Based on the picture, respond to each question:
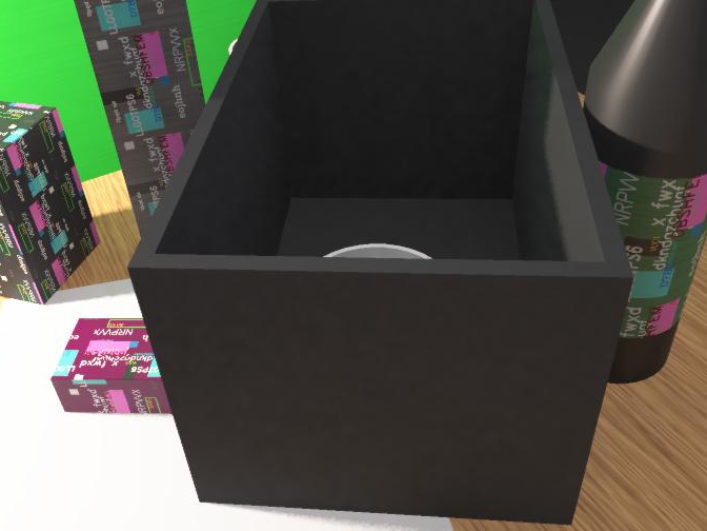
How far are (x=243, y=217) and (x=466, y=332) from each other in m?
0.201

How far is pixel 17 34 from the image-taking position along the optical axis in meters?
0.833

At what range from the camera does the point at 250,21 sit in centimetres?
50.3

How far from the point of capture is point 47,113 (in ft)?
1.707

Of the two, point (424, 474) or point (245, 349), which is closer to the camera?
point (245, 349)

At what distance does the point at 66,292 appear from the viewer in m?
0.559

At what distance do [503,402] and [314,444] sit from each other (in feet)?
0.315

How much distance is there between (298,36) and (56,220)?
222 mm

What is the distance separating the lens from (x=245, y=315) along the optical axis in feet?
1.050

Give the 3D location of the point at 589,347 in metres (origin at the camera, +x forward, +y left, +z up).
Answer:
(0.315, -0.097, -0.034)

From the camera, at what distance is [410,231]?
1.944ft

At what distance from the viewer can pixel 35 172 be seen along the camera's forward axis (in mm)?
516

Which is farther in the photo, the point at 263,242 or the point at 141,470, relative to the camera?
the point at 263,242

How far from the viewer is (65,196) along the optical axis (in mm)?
552

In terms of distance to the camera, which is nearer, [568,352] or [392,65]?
[568,352]

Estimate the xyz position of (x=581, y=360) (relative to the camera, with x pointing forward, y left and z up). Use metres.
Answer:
(0.320, -0.095, -0.040)

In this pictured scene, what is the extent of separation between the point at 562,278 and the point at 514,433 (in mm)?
96
